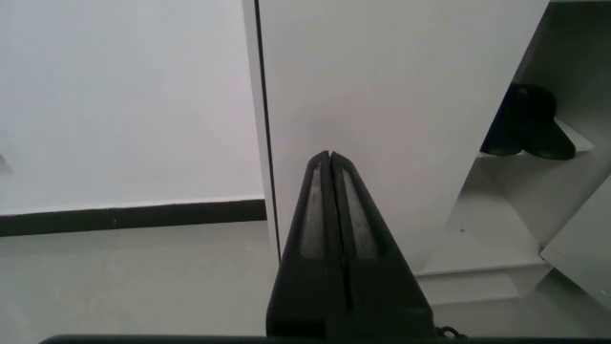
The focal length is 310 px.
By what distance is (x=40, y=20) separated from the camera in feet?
1.61

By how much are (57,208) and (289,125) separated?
0.74 meters

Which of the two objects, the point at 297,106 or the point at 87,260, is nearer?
the point at 297,106

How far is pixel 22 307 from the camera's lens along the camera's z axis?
0.67 meters

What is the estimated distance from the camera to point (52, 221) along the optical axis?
766 millimetres

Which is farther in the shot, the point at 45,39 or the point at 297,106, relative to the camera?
the point at 45,39

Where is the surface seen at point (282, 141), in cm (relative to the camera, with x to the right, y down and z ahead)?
(-2.3, -3.5, 32.1)

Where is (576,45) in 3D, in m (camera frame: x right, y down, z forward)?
(0.445, -0.214, 0.507)

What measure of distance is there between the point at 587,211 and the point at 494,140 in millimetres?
193

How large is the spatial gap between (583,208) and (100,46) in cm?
83.2

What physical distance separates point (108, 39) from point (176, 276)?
0.50 metres

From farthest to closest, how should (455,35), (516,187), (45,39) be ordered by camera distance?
1. (516,187)
2. (45,39)
3. (455,35)

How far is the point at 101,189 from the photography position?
28.53 inches

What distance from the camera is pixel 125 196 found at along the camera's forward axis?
742 mm

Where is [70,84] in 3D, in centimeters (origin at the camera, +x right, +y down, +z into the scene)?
(-42.2, -16.5, 55.9)

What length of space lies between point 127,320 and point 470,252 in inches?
27.90

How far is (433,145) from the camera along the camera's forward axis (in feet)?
1.17

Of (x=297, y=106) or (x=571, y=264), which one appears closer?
(x=297, y=106)

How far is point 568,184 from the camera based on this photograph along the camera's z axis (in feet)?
1.75

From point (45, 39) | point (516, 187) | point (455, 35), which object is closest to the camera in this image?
point (455, 35)

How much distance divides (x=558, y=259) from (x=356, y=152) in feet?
1.57

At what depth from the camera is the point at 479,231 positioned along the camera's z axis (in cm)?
63.0

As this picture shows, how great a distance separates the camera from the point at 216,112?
61.7 cm
